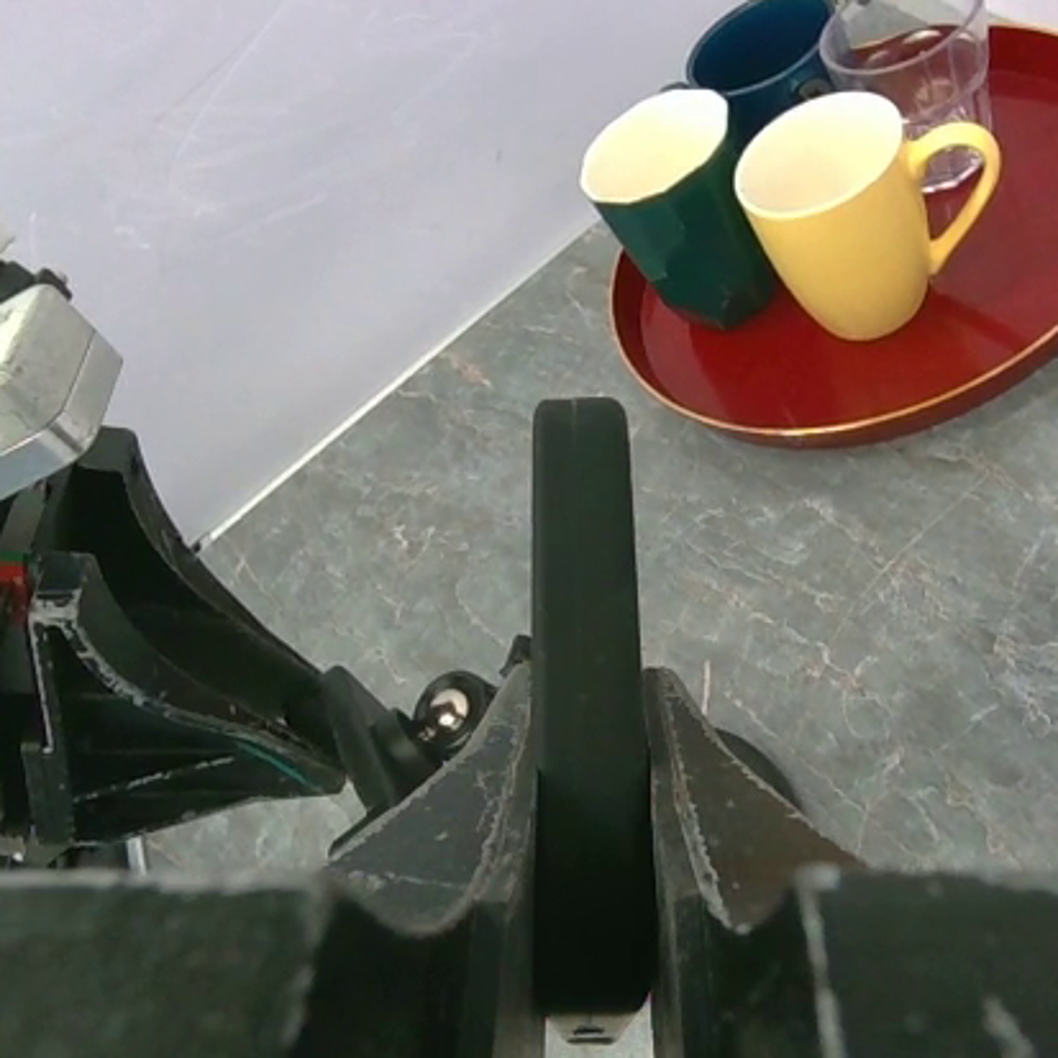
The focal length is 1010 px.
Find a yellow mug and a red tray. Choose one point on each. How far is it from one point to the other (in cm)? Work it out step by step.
Yellow mug: pixel (828, 180), depth ≈ 46.0 cm
Red tray: pixel (777, 382), depth ≈ 54.3 cm
Difference across the image ≈ 8.0 cm
Depth difference = 54.3 − 46.0 = 8.3 cm
Total distance = √(difference across the image² + depth difference²) = √(8.0² + 8.3²) = 11.5 cm
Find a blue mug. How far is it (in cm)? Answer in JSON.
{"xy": [759, 57], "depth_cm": 59.1}
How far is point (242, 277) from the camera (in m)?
0.69
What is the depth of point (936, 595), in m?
0.44
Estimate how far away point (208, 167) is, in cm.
64.3
